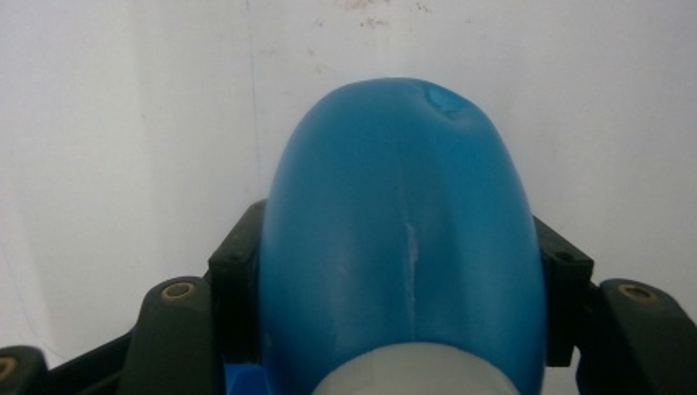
How much deeper does the spot at pixel (275, 68) sit in the image than the spot at pixel (178, 293)? 120 mm.
Quick sanity check: the spot at pixel (666, 104) more than 130 mm out from the camera? Yes.
Depth reading at the spot at pixel (620, 361)? 61 mm.
Estimate how far the spot at pixel (178, 293) lies from the spot at pixel (112, 196) in the physical scene. 182 mm.
Which object lies further away from the lens, the spot at pixel (426, 206) or the spot at pixel (602, 171)? The spot at pixel (602, 171).
Along the viewing direction, how far away is the spot at pixel (112, 196)? 220 mm.
